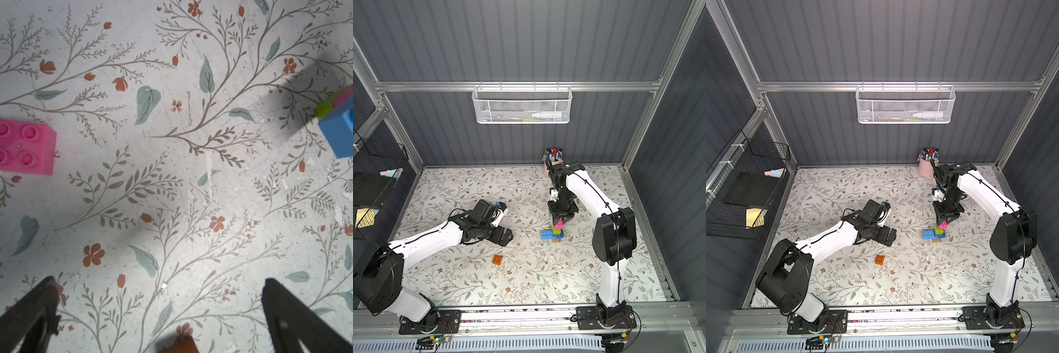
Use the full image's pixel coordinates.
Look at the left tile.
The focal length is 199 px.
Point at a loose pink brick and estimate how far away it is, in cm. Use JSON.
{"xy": [23, 147], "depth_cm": 13.0}
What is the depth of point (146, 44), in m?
0.170
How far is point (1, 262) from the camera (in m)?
0.141
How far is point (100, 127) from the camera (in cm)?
15.9
